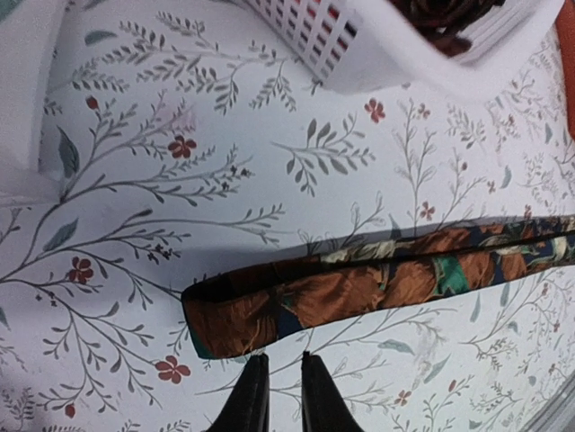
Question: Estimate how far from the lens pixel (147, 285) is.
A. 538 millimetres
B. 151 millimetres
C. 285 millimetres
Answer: B

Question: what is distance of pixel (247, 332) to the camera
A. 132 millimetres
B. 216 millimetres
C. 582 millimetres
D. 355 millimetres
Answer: A

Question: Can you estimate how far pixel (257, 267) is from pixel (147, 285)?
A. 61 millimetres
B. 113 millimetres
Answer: A

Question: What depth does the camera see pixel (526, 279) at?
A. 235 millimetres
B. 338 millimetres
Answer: A

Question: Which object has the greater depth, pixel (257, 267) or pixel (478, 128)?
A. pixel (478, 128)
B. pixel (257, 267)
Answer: A

